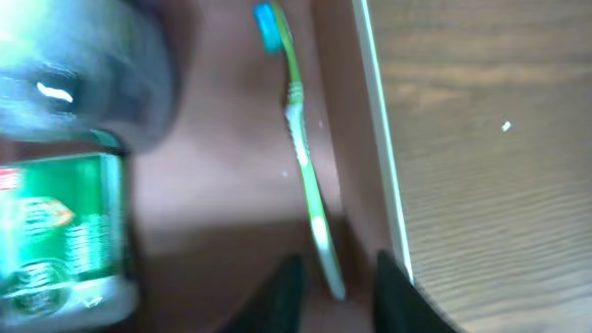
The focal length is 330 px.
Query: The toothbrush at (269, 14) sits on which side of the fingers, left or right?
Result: left
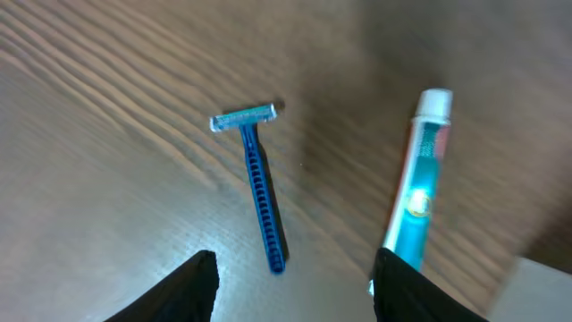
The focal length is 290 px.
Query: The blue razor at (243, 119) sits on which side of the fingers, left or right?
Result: left
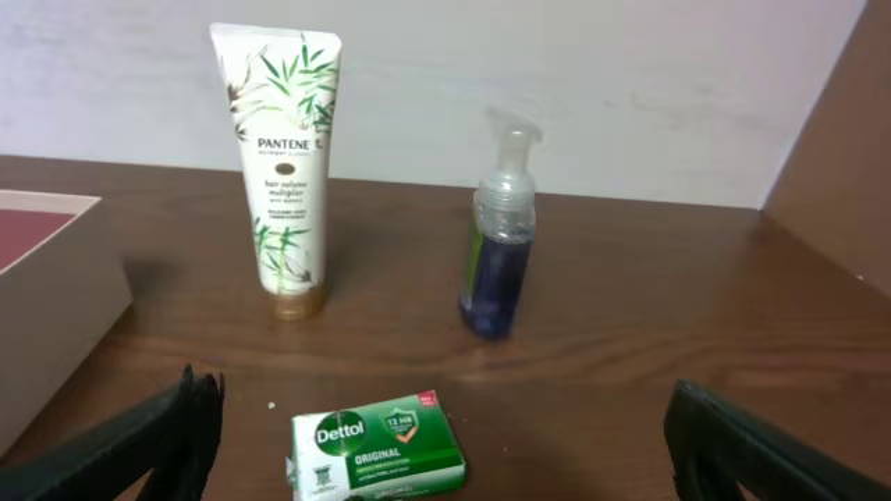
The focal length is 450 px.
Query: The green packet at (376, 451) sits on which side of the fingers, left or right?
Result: left
